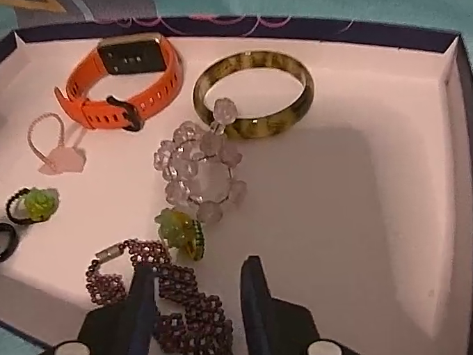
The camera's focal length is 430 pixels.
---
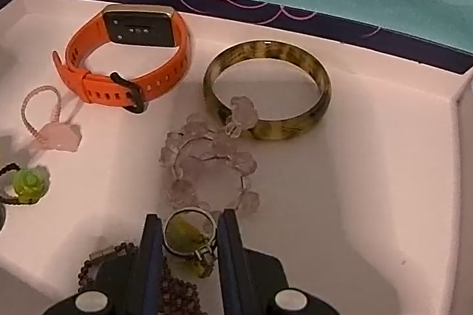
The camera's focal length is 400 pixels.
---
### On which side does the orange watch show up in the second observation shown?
Left.

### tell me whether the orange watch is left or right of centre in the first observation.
Left.

